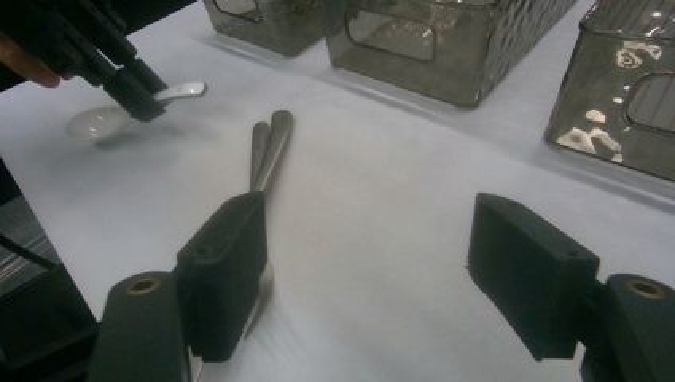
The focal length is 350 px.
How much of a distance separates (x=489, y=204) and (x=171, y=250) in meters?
0.198

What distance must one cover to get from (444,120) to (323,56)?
156 millimetres

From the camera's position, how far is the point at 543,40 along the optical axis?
1.020 feet

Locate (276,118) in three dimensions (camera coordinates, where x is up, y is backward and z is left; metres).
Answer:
(0.060, -0.288, 0.050)

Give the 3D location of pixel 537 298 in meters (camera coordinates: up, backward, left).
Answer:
(-0.023, -0.074, -0.043)

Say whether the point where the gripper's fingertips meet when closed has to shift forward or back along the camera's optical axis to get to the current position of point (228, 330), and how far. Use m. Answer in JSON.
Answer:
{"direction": "back", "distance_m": 0.043}

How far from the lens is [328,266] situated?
196mm

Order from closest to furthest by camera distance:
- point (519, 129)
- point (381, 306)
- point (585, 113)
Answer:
point (381, 306) → point (585, 113) → point (519, 129)

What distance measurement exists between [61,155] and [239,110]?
0.164 metres

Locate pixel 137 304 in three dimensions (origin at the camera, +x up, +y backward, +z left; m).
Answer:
(-0.020, -0.060, 0.035)

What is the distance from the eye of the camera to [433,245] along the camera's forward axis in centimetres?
19.4

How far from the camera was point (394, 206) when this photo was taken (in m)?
0.216

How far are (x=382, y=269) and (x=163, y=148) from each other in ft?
0.706

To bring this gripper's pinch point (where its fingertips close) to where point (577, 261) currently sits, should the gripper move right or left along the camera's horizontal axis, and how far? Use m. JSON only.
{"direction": "right", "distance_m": 0.038}

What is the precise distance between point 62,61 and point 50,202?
0.114 m

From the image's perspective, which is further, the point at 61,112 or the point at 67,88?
the point at 67,88

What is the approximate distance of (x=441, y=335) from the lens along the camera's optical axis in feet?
0.534

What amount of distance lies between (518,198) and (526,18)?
148mm

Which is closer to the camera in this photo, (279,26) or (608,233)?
(608,233)

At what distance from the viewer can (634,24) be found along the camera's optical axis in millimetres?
305

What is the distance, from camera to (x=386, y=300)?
0.584 ft

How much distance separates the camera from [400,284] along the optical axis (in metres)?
0.183

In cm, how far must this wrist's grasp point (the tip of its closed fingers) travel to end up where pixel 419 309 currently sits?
8.6

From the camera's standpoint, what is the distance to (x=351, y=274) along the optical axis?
7.51 inches

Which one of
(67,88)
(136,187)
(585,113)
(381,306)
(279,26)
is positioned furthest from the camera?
(67,88)

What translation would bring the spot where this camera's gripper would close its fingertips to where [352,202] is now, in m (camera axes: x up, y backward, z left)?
(-0.001, -0.111, -0.001)

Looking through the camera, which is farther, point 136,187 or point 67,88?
point 67,88
